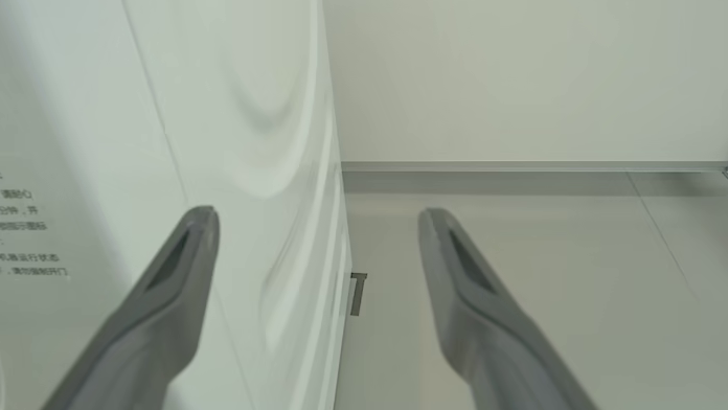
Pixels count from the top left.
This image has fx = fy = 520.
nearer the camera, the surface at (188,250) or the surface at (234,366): the surface at (188,250)
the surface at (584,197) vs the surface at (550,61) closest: the surface at (550,61)
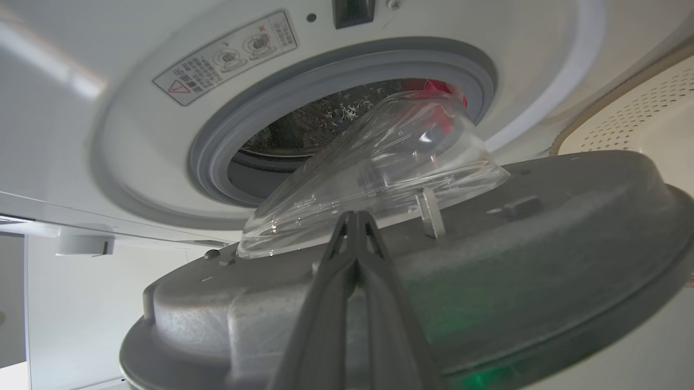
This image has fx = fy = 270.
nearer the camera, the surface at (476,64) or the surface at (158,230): the surface at (476,64)
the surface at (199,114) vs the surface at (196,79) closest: the surface at (196,79)
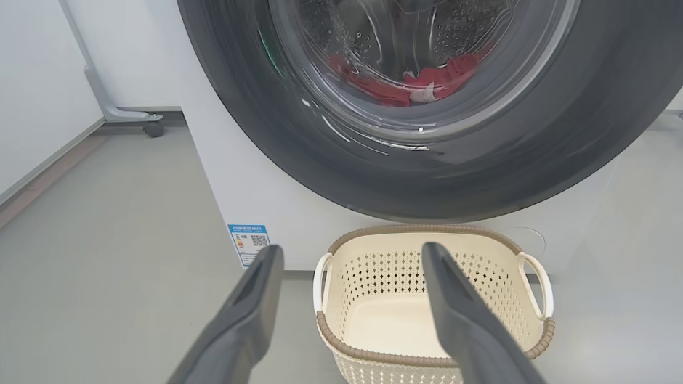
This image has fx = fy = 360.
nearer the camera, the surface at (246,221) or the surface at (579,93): the surface at (579,93)
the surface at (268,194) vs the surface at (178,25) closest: the surface at (178,25)
